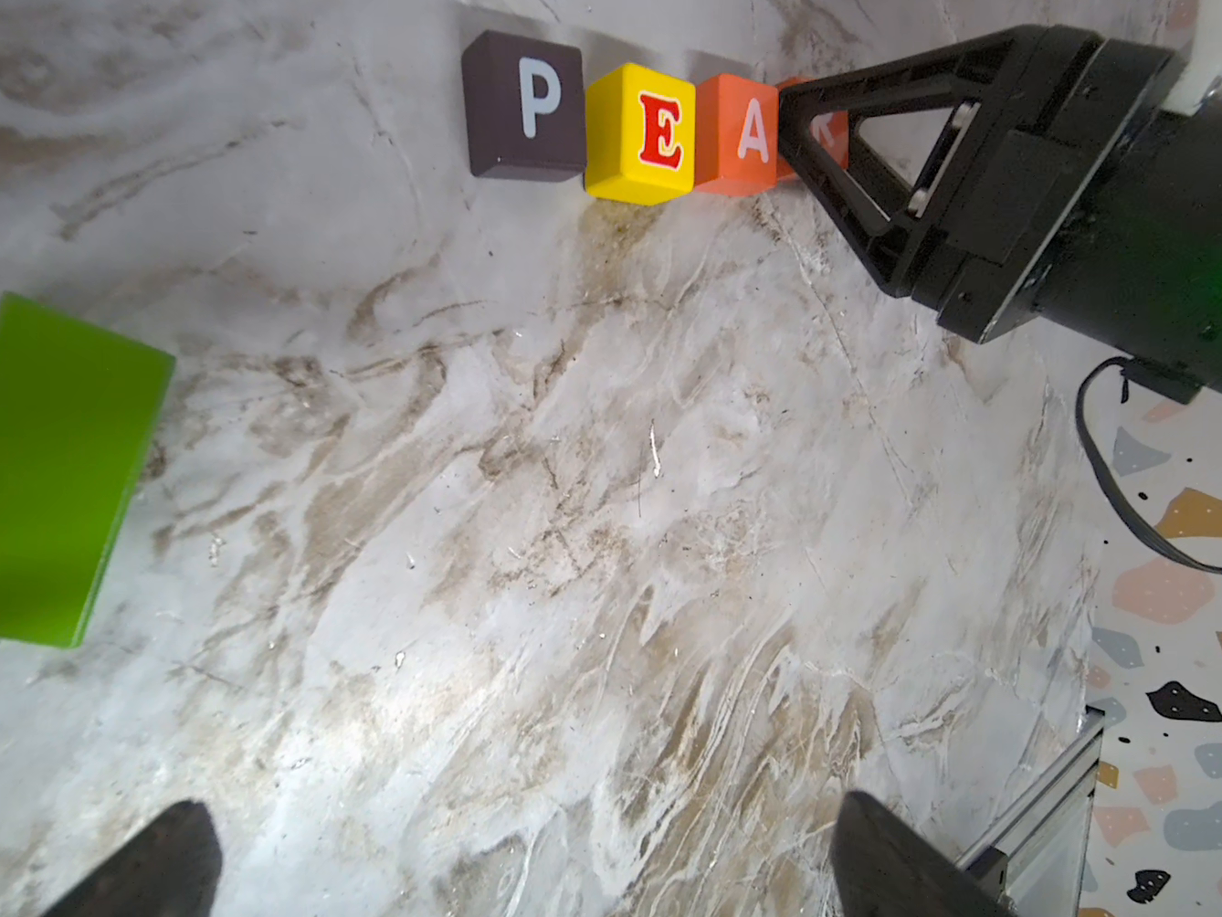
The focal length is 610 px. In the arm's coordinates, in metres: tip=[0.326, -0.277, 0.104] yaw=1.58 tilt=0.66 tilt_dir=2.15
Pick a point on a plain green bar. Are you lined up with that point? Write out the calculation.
Plain green bar: at (26, 513)
Going straight down, the gripper lands at: (345, 635)
Gap right in the image ≈ -0.064 m
Gap up in the image ≈ 0.042 m
Image right, in the arm's axes = (cos(yaw), sin(yaw)) = (cos(1.58), sin(1.58)) = (-0.009, 1.000)
Image up, in the arm's axes = (-sin(yaw), cos(yaw)) = (-1.000, -0.009)
Move = gap right × image right + gap up × image up = -0.064 × (-0.009, 1.000) + 0.042 × (-1.000, -0.009) = (-0.041, -0.064) m
New position = tip + move = (0.326, -0.277) + (-0.041, -0.064) = (0.285, -0.341) m
Length of the move = √((-0.041)² + (-0.064)²) = 0.076 m
Lined up (within 0.02 m)? 0.076 ≥ 0.02, so no
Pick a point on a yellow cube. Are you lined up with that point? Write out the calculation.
Yellow cube: at (640, 106)
Going straight down, the gripper lands at: (345, 635)
Gap right in the image ≈ 0.079 m
Gap up in the image ≈ 0.135 m
Image right, in the arm's axes = (cos(yaw), sin(yaw)) = (cos(1.58), sin(1.58)) = (-0.009, 1.000)
Image up, in the arm's axes = (-sin(yaw), cos(yaw)) = (-1.000, -0.009)
Move = gap right × image right + gap up × image up = 0.079 × (-0.009, 1.000) + 0.135 × (-1.000, -0.009) = (-0.136, 0.078) m
New position = tip + move = (0.326, -0.277) + (-0.136, 0.078) = (0.190, -0.199) m
Length of the move = √((-0.136)² + 0.078²) = 0.157 m
Lined up (within 0.02 m)? 0.157 ≥ 0.02, so no
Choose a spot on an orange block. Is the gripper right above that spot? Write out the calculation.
Orange block: at (738, 163)
Going straight down, the gripper lands at: (345, 635)
Gap right in the image ≈ 0.125 m
Gap up in the image ≈ 0.130 m
Image right, in the arm's axes = (cos(yaw), sin(yaw)) = (cos(1.58), sin(1.58)) = (-0.009, 1.000)
Image up, in the arm's axes = (-sin(yaw), cos(yaw)) = (-1.000, -0.009)
Move = gap right × image right + gap up × image up = 0.125 × (-0.009, 1.000) + 0.130 × (-1.000, -0.009) = (-0.131, 0.124) m
New position = tip + move = (0.326, -0.277) + (-0.131, 0.124) = (0.195, -0.153) m
Length of the move = √((-0.131)² + 0.124²) = 0.180 m
Lined up (within 0.02 m)? 0.180 ≥ 0.02, so no
